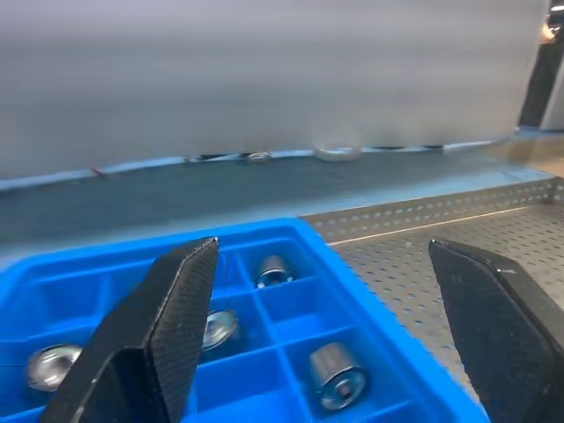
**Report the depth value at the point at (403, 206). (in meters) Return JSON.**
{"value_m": 0.409}

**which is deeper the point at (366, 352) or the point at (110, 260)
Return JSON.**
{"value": "point at (110, 260)"}

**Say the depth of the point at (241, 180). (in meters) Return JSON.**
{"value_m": 0.574}

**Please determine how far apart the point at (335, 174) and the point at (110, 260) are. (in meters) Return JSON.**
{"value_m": 0.413}

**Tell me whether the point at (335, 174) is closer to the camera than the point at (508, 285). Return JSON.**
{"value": false}

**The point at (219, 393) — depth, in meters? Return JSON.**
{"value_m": 0.197}

